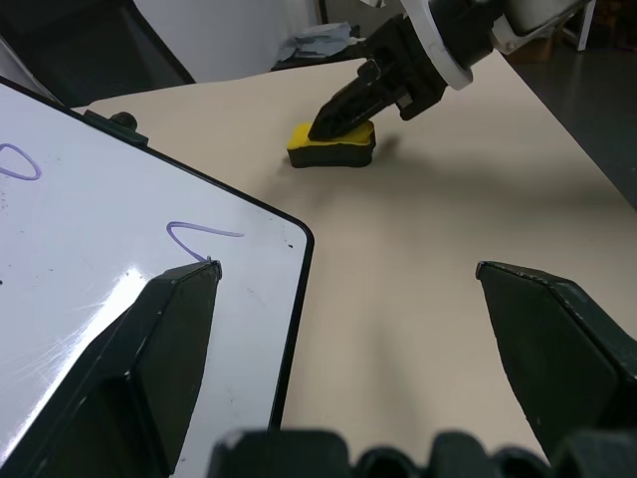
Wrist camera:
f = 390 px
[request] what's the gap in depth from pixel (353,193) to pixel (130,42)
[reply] Something like 52.0 cm.
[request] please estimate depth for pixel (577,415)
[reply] Approximately 6.6 cm.
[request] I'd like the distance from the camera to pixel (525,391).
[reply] About 8.2 cm.
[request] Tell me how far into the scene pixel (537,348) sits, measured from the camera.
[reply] It's roughly 7.6 cm from the lens.
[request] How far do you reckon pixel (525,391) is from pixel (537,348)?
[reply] Best guess: 1.2 cm.
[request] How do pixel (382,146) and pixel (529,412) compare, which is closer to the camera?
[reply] That's pixel (529,412).
